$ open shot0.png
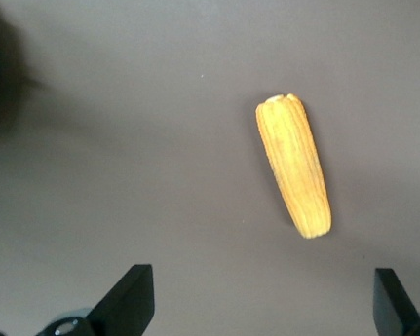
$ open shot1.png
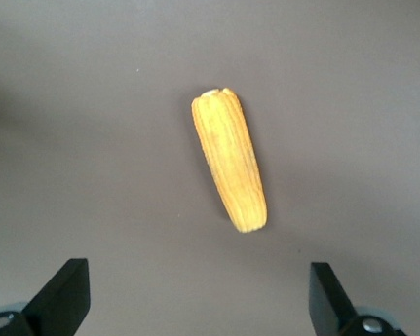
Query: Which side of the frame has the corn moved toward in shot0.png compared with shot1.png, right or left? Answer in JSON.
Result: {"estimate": "right"}
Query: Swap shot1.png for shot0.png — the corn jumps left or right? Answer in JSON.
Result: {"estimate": "right"}
